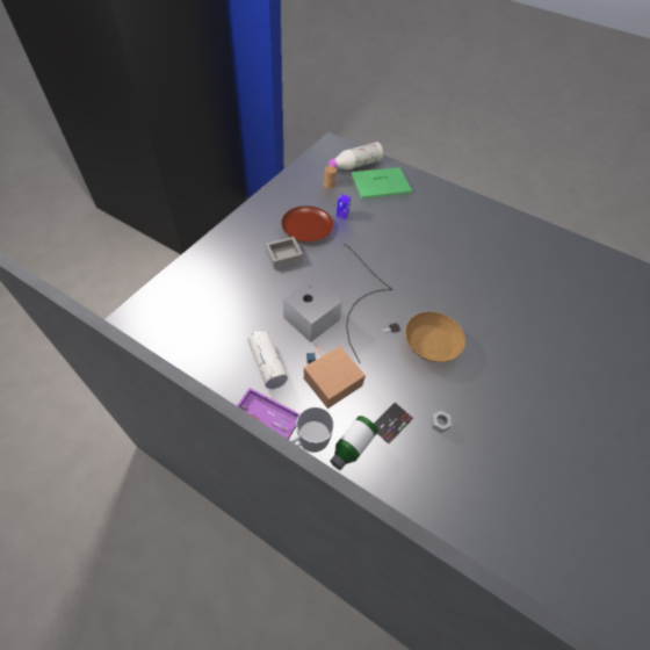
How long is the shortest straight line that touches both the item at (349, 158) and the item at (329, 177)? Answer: approximately 35 mm
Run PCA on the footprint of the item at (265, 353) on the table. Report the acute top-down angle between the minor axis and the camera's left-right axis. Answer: approximately 28°
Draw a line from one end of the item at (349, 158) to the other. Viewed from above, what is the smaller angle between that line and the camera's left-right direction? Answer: approximately 29°
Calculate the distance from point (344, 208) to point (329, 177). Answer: approximately 149 mm
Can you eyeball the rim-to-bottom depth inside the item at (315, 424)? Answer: approximately 65 mm
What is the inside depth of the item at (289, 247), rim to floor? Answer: approximately 24 mm
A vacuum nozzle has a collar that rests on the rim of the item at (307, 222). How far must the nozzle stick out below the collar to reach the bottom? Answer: approximately 12 mm
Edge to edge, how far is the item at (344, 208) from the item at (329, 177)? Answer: approximately 111 mm
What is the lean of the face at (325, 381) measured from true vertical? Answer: approximately 89°
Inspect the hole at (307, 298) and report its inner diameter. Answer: approximately 25 mm
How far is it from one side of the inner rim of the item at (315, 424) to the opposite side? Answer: approximately 73 mm
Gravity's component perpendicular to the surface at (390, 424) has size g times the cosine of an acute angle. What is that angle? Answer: approximately 0°
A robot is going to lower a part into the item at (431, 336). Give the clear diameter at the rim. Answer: approximately 142 mm
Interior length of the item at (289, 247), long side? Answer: approximately 68 mm
